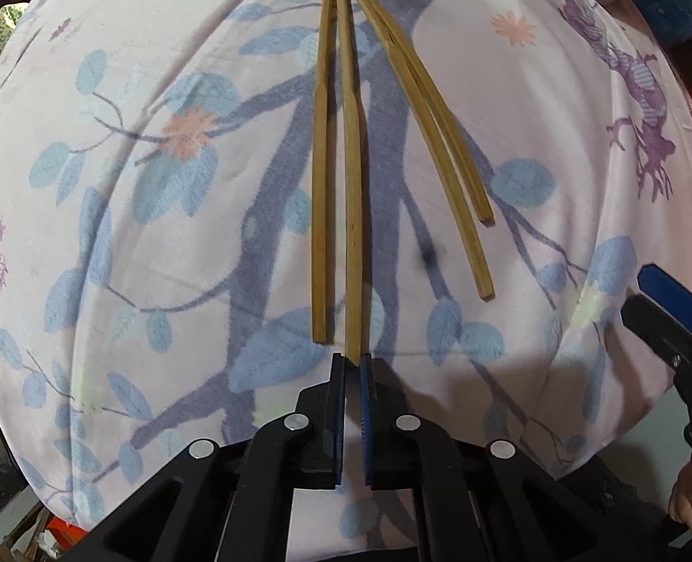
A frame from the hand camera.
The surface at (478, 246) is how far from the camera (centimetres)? 12.9
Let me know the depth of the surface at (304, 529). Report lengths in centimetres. 12.7
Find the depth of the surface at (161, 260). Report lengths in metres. 0.117
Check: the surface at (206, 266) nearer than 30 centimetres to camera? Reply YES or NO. YES
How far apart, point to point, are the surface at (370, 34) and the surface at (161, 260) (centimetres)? 14.9
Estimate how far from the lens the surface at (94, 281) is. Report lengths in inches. 4.5
